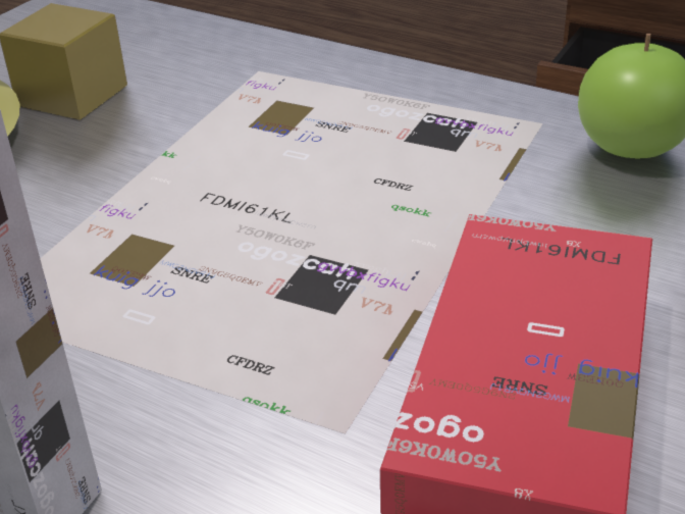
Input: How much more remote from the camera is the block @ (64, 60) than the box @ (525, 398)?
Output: 25.2 cm
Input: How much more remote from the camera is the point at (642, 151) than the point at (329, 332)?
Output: 9.7 cm
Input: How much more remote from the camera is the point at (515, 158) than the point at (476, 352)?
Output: 19.5 cm
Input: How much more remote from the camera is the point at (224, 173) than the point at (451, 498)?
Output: 24.5 cm
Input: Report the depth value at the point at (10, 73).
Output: 68.8 cm
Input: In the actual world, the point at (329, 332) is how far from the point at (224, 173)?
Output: 16.5 cm
